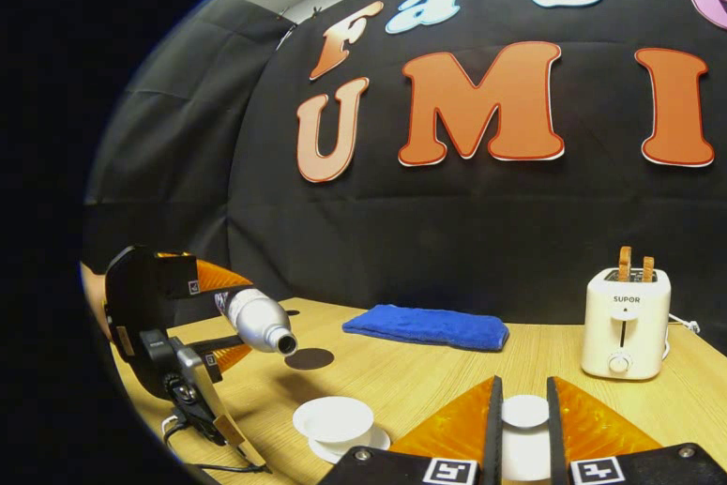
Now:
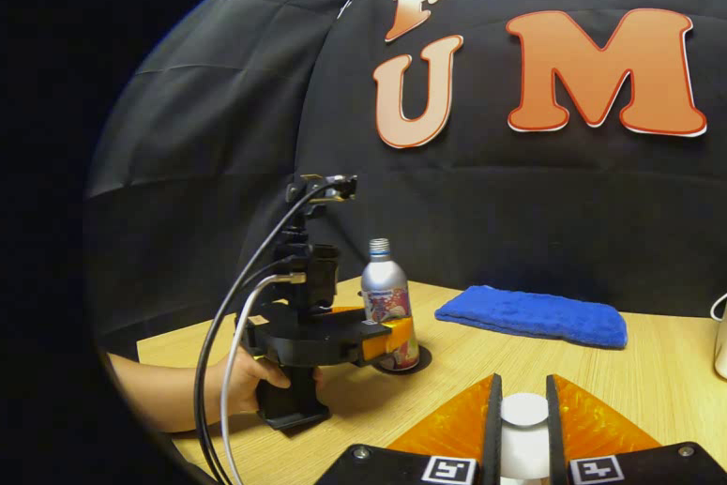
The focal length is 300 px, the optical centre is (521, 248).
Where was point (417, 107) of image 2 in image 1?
[330, 144]
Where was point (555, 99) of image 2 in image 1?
[436, 136]
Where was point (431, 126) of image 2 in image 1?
[340, 162]
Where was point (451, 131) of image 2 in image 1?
[355, 167]
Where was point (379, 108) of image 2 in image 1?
[299, 144]
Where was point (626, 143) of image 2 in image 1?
[495, 170]
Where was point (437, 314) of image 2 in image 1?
[344, 327]
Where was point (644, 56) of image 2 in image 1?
[512, 89]
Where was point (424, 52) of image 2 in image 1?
[338, 92]
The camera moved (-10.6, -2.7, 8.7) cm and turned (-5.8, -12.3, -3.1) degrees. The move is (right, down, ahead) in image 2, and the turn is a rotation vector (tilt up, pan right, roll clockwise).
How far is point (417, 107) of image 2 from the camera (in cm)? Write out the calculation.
In image 1: (330, 144)
Lens distortion: too large to triangulate
Depth by eye ≈ 64.0 cm
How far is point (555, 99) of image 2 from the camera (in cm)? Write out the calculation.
In image 1: (436, 136)
Lens distortion: too large to triangulate
Depth by eye ≈ 50.2 cm
